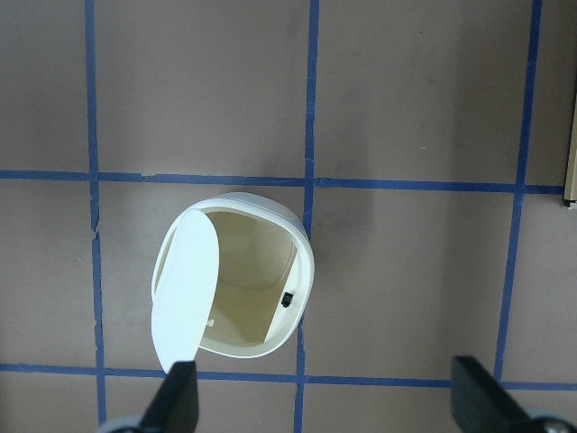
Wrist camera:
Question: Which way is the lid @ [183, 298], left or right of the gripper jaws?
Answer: left

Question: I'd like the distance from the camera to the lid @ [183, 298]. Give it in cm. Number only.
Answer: 29.7

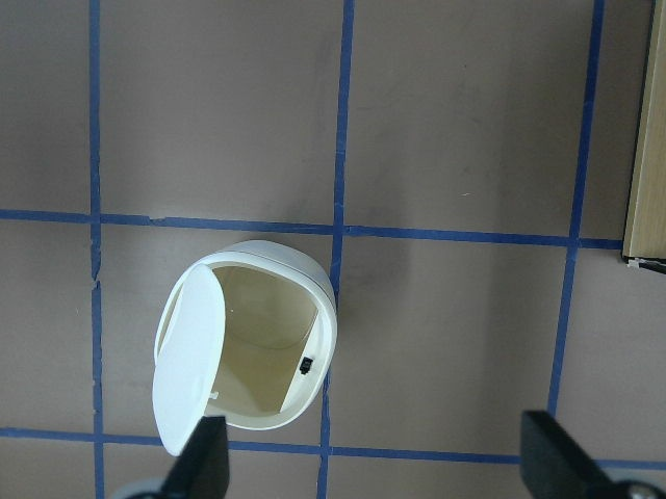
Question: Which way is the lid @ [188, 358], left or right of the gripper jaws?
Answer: left

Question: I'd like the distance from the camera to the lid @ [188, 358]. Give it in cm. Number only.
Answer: 31.1

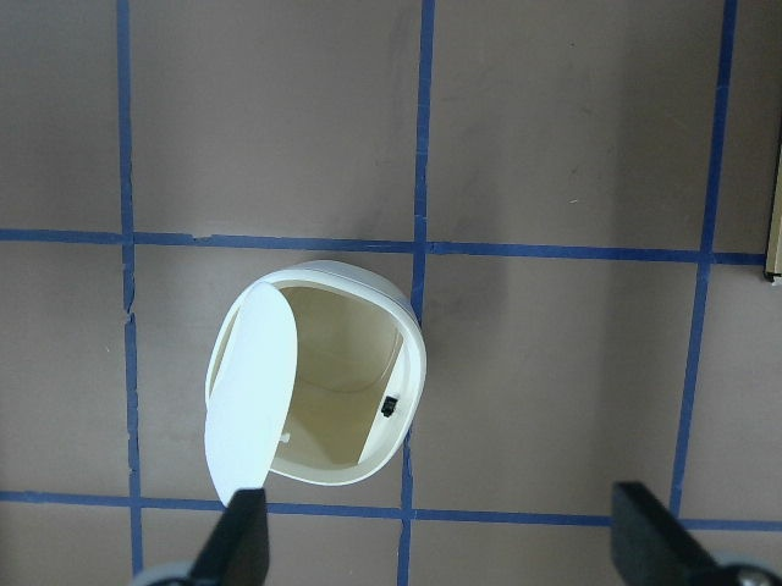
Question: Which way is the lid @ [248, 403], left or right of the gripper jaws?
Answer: left

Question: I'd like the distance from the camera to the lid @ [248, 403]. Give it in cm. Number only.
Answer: 29.5

